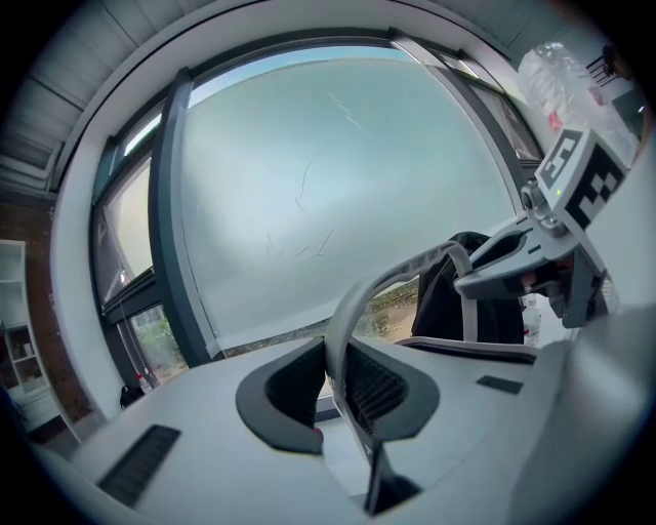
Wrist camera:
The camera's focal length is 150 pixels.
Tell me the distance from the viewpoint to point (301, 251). approx. 0.483 m
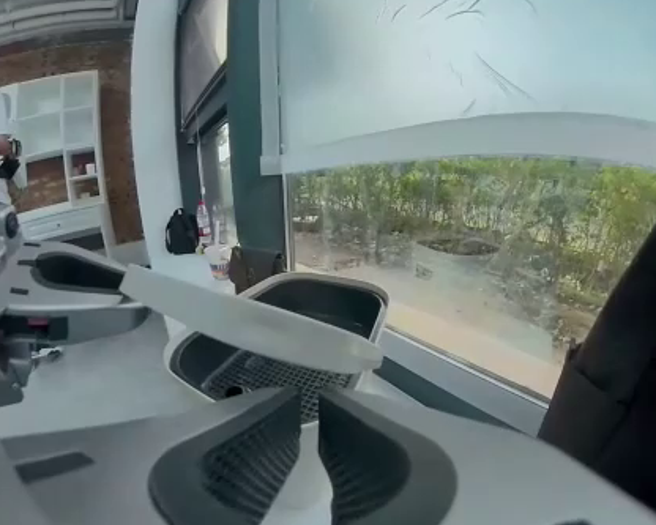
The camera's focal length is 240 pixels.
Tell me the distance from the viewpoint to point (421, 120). approx. 0.316 m
